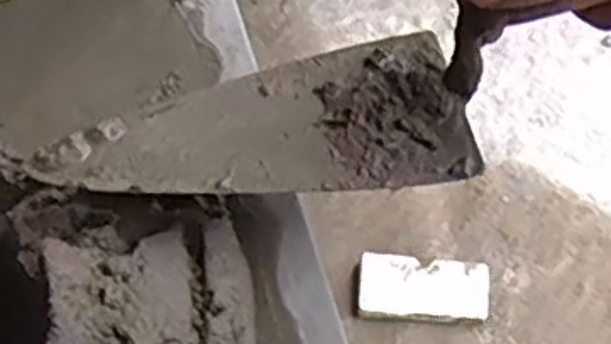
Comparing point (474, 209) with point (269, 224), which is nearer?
point (269, 224)

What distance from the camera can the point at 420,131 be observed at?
34.1 cm

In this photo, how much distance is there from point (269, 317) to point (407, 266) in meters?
1.150

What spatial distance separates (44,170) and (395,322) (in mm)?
1159

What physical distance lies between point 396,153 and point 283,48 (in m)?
1.458

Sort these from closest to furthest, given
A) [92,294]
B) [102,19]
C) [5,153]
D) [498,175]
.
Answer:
[92,294] < [5,153] < [102,19] < [498,175]

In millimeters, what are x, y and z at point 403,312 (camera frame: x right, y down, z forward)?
(153, 219, 1459)

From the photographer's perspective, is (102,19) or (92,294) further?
(102,19)

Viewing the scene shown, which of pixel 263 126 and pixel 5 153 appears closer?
pixel 263 126

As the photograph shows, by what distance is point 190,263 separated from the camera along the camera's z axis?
0.355m

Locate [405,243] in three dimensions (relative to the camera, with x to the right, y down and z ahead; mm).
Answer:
(166, 118, 1555)

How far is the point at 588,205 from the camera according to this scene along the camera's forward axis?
1580 mm

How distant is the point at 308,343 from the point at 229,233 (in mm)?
52

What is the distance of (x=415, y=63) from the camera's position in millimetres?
375

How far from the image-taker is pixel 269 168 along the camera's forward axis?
34.2cm

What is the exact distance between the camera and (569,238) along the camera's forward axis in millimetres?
1547

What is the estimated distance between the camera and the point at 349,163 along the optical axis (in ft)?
1.109

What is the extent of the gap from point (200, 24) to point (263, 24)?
1396 mm

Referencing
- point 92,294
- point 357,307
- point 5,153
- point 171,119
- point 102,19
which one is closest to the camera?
point 92,294

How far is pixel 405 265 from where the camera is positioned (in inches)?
59.10

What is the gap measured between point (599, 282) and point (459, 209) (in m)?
0.260

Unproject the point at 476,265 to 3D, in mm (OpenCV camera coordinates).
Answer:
(272, 148, 1487)

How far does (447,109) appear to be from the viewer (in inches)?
13.69
